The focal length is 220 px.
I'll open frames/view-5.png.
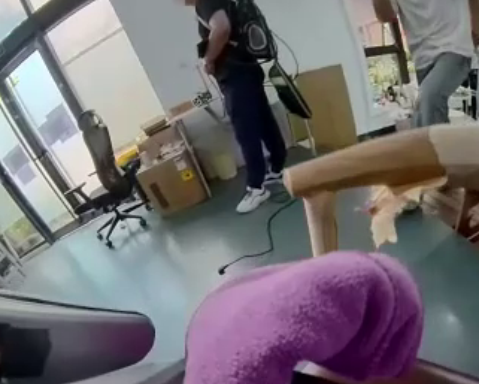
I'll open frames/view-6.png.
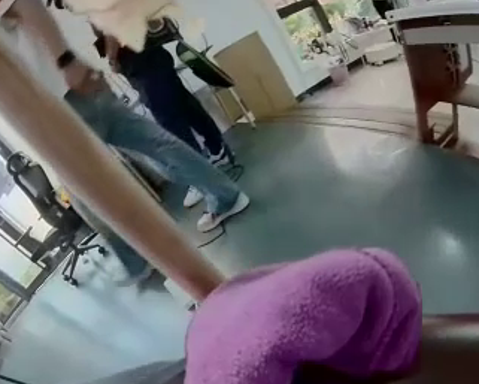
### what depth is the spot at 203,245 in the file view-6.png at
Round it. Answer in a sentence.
The spot at 203,245 in the file view-6.png lies at roughly 1.0 m from the camera.

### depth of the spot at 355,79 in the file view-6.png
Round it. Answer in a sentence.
The distance between the lens and the spot at 355,79 in the file view-6.png is 2.4 m.

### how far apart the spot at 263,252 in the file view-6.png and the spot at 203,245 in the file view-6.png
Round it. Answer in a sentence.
The Euclidean distance from the spot at 263,252 in the file view-6.png to the spot at 203,245 in the file view-6.png measures 0.3 m.

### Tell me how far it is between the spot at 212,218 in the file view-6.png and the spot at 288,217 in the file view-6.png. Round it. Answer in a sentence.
Between the spot at 212,218 in the file view-6.png and the spot at 288,217 in the file view-6.png, the distance is 0.4 m.

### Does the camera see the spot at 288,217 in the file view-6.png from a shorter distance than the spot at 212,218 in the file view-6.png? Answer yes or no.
Yes.

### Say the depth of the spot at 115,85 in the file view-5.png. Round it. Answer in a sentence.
The photo places the spot at 115,85 in the file view-5.png at a depth of 2.4 m.

